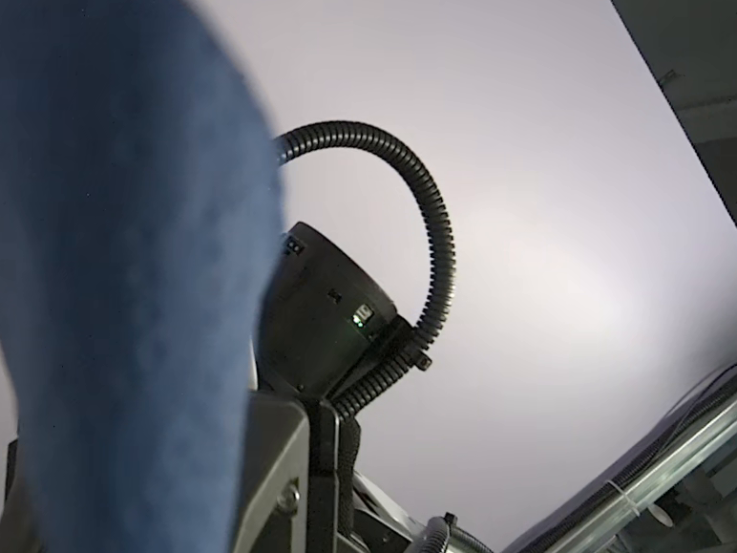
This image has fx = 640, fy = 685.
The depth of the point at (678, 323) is 89.2 cm.
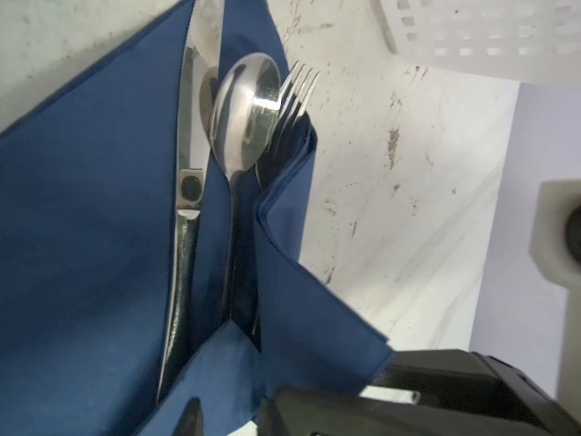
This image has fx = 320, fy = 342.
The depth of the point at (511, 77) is 20.1 cm.
